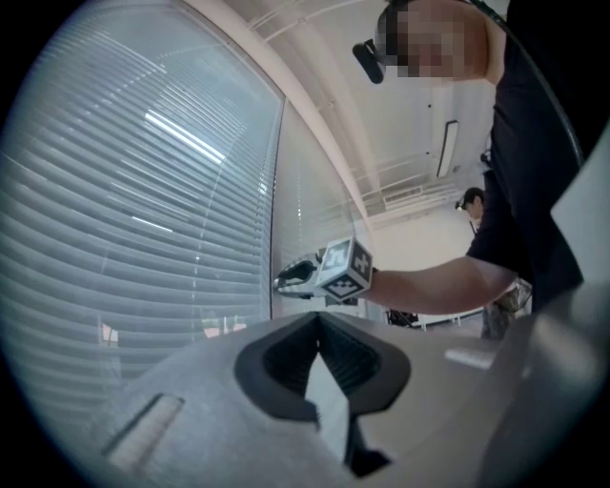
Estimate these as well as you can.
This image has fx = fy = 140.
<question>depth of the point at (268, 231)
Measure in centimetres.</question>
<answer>Its depth is about 39.0 cm.</answer>
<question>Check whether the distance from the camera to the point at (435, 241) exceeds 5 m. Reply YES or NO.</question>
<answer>NO</answer>
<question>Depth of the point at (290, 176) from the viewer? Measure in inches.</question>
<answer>Around 22.4 in.</answer>
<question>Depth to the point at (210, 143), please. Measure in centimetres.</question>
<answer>Roughly 28.0 cm.</answer>
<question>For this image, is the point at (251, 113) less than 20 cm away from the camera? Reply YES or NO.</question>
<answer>NO</answer>
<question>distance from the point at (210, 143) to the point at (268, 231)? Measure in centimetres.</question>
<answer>27.9 cm</answer>
